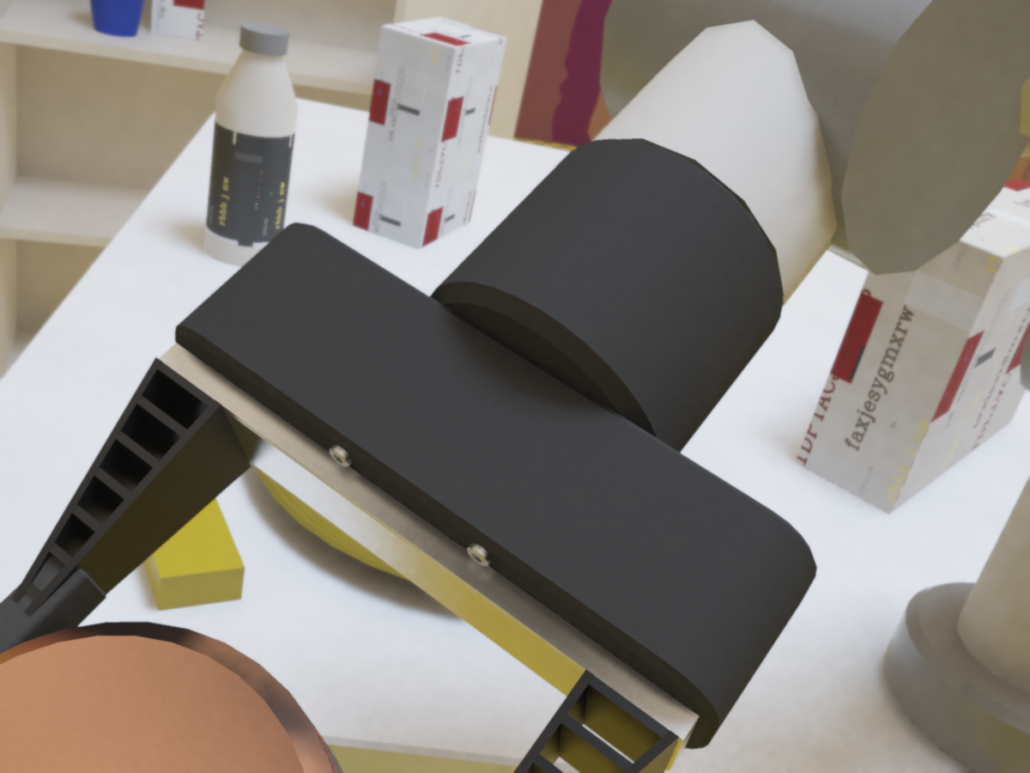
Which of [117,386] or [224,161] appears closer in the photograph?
[117,386]

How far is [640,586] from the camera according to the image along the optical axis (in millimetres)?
190

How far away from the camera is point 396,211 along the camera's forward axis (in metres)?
0.828

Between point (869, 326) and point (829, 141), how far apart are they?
386mm

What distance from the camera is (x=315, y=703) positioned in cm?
40.5

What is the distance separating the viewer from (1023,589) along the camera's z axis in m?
0.435

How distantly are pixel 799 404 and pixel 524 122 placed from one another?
3.222 meters

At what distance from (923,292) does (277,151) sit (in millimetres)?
405

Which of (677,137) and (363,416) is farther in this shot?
(677,137)

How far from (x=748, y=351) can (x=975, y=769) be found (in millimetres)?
296

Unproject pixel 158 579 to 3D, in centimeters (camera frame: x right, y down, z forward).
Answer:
(-13.9, 7.5, 42.6)

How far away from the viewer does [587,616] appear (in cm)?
18.8

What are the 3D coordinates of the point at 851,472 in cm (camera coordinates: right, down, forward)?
(19.4, 5.0, 63.1)

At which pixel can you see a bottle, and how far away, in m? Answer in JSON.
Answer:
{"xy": [251, 149], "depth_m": 0.699}

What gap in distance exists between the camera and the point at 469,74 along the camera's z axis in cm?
80.1

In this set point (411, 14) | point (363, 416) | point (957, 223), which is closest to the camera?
point (363, 416)

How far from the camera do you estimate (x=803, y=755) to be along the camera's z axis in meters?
0.434

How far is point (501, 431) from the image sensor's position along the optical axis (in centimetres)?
20.7
